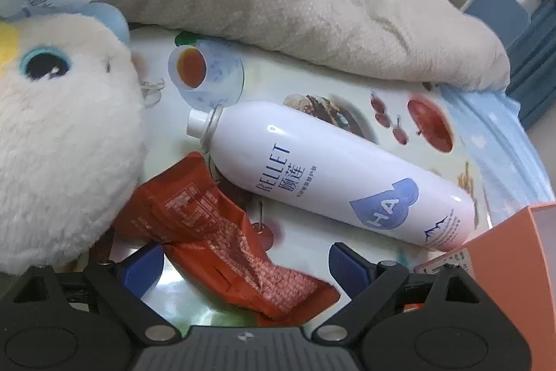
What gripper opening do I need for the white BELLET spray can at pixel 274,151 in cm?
approximately 5.5 cm
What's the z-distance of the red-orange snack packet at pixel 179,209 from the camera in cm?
approximately 14.1 cm
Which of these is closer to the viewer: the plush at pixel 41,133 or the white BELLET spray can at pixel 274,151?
the plush
